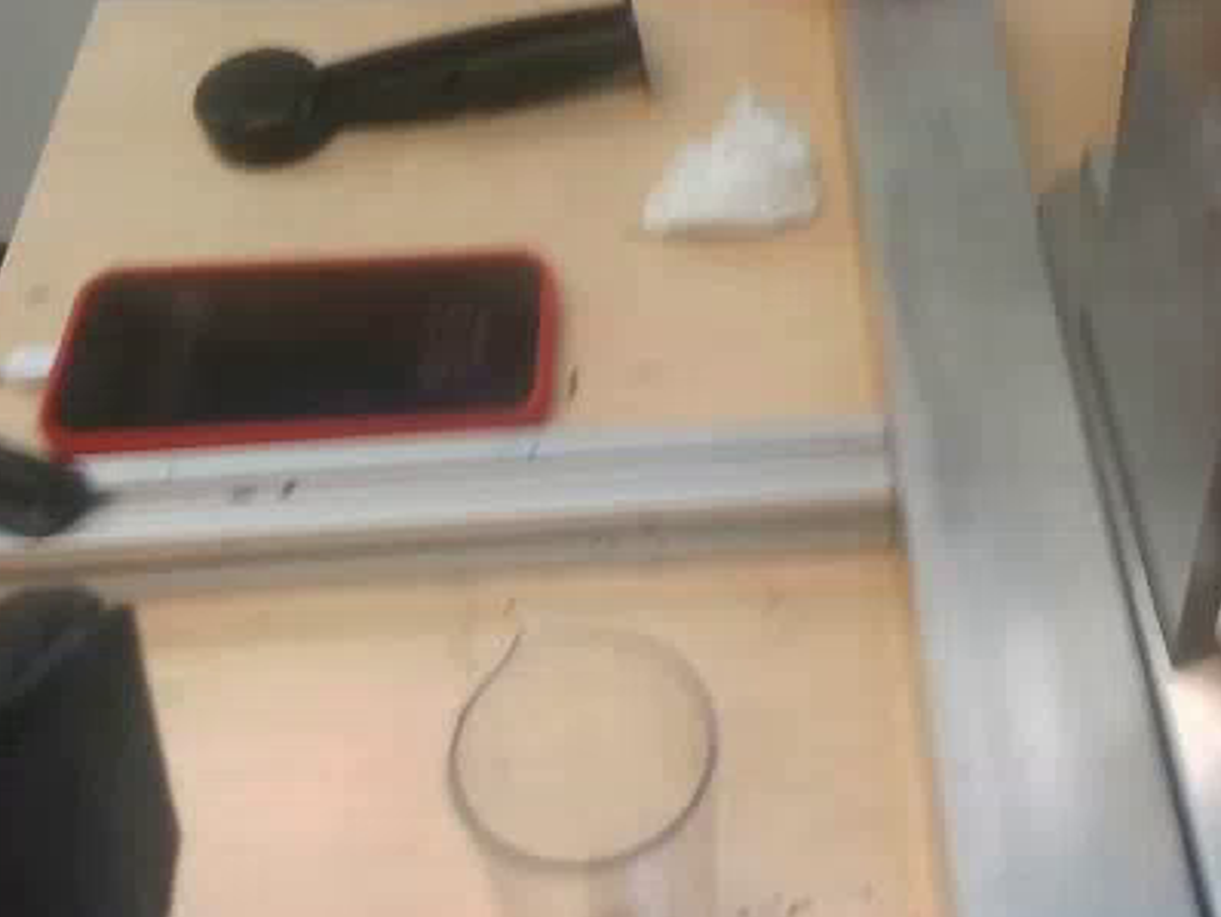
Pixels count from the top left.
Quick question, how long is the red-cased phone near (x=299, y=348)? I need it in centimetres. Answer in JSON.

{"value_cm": 14.8}

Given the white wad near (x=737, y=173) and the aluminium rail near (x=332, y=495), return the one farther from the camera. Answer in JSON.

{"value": "white wad"}

